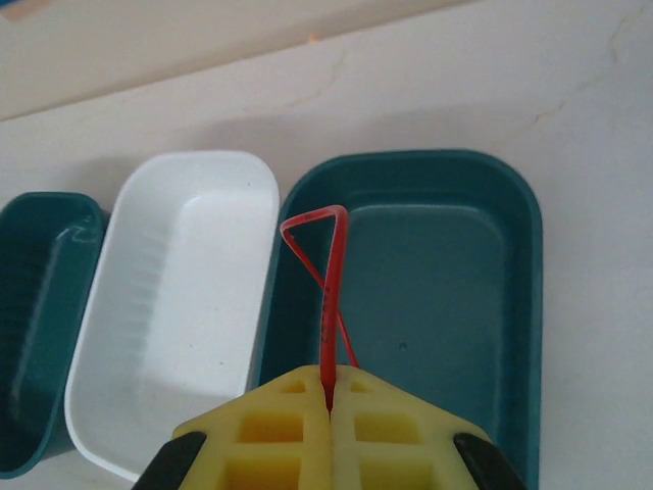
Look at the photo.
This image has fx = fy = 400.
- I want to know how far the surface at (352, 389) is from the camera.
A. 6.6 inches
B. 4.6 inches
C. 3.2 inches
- C
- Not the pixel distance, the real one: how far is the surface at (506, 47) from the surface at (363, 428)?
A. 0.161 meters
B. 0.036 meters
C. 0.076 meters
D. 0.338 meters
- D
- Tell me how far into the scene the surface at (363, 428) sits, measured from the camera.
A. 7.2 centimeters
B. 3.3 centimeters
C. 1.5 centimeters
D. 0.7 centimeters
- A
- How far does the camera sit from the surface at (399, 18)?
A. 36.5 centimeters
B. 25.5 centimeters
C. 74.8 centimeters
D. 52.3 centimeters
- A
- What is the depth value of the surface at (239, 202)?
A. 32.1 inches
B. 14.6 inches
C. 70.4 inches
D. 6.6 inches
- B
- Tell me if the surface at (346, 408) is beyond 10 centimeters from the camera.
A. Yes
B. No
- B
